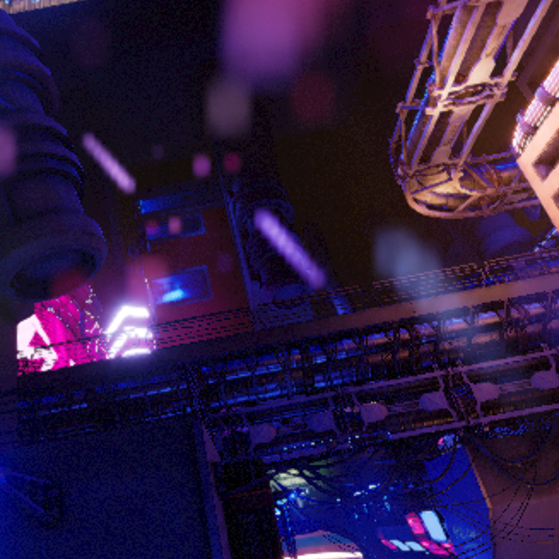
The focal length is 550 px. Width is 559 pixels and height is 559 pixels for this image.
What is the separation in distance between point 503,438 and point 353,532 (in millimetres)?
33822

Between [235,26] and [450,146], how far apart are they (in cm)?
5488

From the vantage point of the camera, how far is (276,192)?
228 ft

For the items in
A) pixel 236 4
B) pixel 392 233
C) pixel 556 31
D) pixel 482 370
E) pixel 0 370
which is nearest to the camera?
pixel 0 370

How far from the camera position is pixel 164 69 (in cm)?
7138

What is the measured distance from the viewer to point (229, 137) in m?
75.6

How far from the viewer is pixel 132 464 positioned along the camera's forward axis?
918cm

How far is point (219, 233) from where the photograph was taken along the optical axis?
260ft

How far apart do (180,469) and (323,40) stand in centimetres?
7549

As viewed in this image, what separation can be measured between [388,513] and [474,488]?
21612mm

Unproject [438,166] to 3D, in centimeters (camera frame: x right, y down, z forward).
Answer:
(676, -514, 2505)

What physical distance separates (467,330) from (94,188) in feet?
197

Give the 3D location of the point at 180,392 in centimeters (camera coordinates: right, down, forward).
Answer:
(-468, 496, 2545)

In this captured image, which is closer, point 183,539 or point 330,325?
point 183,539

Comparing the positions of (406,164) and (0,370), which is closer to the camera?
(0,370)

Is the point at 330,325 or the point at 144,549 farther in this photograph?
the point at 330,325

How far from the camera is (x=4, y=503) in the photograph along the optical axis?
883 cm

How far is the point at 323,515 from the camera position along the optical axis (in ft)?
190

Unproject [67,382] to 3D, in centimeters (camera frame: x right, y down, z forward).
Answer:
(-403, 189, 1014)

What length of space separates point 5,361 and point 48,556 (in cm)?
660

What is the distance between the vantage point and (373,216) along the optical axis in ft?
264

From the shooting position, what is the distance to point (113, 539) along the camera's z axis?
28.8 feet

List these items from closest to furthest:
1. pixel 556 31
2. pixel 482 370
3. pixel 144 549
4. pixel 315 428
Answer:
1. pixel 144 549
2. pixel 556 31
3. pixel 315 428
4. pixel 482 370
